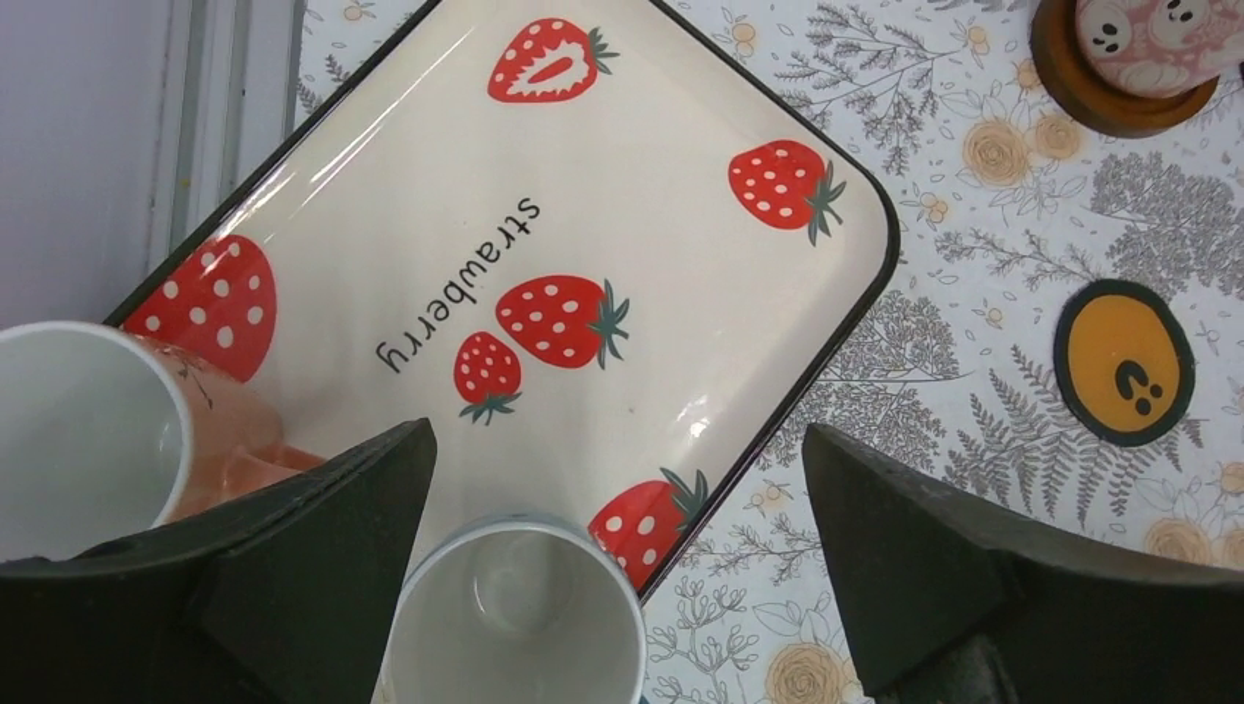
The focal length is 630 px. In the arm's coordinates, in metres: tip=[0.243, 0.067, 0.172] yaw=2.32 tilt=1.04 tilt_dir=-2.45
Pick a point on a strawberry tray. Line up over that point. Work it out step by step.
Strawberry tray: pixel (555, 250)
Spot straight below the gripper: (590, 450)
Offset right in the image ~ -0.019 m
Offset up in the image ~ 0.098 m
Image right, in the arm's axes = (cos(yaw), sin(yaw)) = (cos(2.32), sin(2.32)) = (-0.681, 0.732)
Image up, in the arm's axes = (-sin(yaw), cos(yaw)) = (-0.732, -0.681)
Move = offset right * image right + offset up * image up = -0.019 * (-0.681, 0.732) + 0.098 * (-0.732, -0.681) = (-0.059, -0.081) m
Goal = tip + move = (0.243, 0.067) + (-0.059, -0.081) = (0.184, -0.014) m
Distance to move = sqrt((-0.059)**2 + (-0.081)**2) = 0.100 m
Lined up to begin with (within 0.02 m)? 0.100 >= 0.02, so no
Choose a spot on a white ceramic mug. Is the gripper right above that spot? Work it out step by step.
White ceramic mug: pixel (515, 631)
Spot straight below the gripper: (590, 450)
Offset right in the image ~ -0.034 m
Offset up in the image ~ -0.082 m
Image right, in the arm's axes = (cos(yaw), sin(yaw)) = (cos(2.32), sin(2.32)) = (-0.681, 0.732)
Image up, in the arm's axes = (-sin(yaw), cos(yaw)) = (-0.732, -0.681)
Move = offset right * image right + offset up * image up = -0.034 * (-0.681, 0.732) + (-0.082) * (-0.732, -0.681) = (0.083, 0.031) m
Goal = tip + move = (0.243, 0.067) + (0.083, 0.031) = (0.326, 0.098) m
Distance to move = sqrt(0.083**2 + 0.031**2) = 0.089 m
Lined up (within 0.02 m)? 0.089 >= 0.02, so no
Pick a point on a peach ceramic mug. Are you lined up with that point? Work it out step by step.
Peach ceramic mug: pixel (140, 439)
Spot straight below the gripper: (590, 450)
Offset right in the image ~ -0.196 m
Offset up in the image ~ 0.002 m
Image right, in the arm's axes = (cos(yaw), sin(yaw)) = (cos(2.32), sin(2.32)) = (-0.681, 0.732)
Image up, in the arm's axes = (-sin(yaw), cos(yaw)) = (-0.732, -0.681)
Move = offset right * image right + offset up * image up = -0.196 * (-0.681, 0.732) + 0.002 * (-0.732, -0.681) = (0.132, -0.145) m
Goal = tip + move = (0.243, 0.067) + (0.132, -0.145) = (0.375, -0.078) m
Distance to move = sqrt(0.132**2 + (-0.145)**2) = 0.196 m
Lined up (within 0.02 m)? 0.196 >= 0.02, so no
